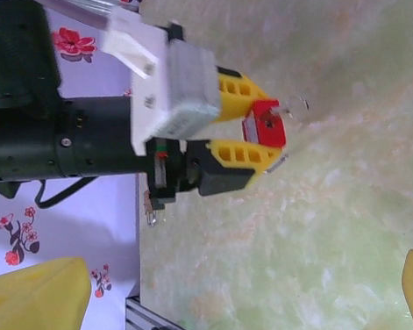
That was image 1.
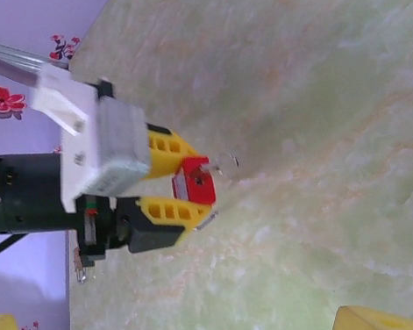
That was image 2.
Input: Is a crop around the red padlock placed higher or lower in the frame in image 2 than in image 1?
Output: lower
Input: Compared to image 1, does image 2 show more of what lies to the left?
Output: no
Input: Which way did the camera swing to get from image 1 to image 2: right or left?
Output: right
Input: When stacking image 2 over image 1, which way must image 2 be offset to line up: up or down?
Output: up
